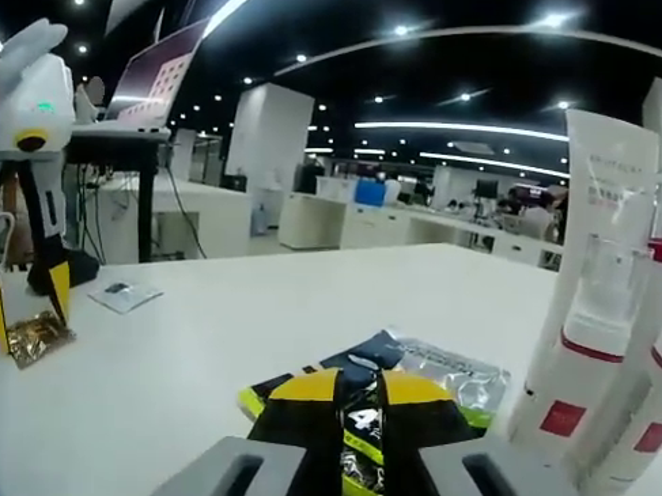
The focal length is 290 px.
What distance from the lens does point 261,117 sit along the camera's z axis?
4.07m

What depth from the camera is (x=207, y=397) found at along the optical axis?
14.9cm

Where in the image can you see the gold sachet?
(34, 337)

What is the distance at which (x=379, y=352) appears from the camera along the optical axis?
8.56 inches

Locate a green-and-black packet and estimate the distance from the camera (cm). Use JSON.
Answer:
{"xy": [464, 397], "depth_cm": 17.3}

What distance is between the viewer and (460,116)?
3.89m

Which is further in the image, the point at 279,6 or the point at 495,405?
the point at 279,6

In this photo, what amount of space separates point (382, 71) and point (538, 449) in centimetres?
425.3

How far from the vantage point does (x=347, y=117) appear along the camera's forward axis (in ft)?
15.80

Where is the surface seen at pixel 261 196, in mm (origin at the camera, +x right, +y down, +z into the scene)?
(-1026, -754, 4108)

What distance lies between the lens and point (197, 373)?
17.0 cm

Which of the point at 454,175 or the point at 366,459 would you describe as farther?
the point at 454,175

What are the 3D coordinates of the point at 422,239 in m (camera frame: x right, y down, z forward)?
(0.851, -0.078, 2.605)

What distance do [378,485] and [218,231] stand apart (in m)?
1.91

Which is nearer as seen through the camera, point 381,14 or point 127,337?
point 127,337

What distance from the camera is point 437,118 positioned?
405.3cm

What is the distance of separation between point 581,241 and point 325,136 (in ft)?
17.54

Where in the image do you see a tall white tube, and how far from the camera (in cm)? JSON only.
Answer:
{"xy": [606, 214], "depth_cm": 8.6}

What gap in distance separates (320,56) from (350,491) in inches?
158.40

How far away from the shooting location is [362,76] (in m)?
3.71
